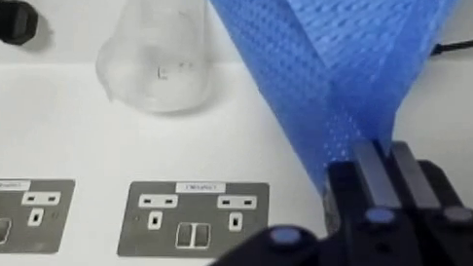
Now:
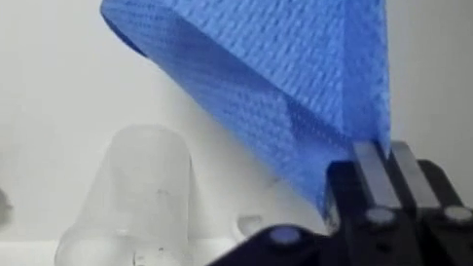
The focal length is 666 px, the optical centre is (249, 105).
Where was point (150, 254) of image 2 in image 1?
[172, 69]
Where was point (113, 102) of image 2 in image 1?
out of view
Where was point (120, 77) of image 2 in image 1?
out of view
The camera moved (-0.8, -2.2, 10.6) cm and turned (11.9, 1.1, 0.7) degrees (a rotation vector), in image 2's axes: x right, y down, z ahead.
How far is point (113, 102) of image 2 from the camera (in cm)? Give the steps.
Match in image 1: out of view, so can't triangulate
Depth ≈ 55.7 cm
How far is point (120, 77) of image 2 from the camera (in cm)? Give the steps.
Match in image 1: out of view, so can't triangulate
Depth ≈ 54.1 cm
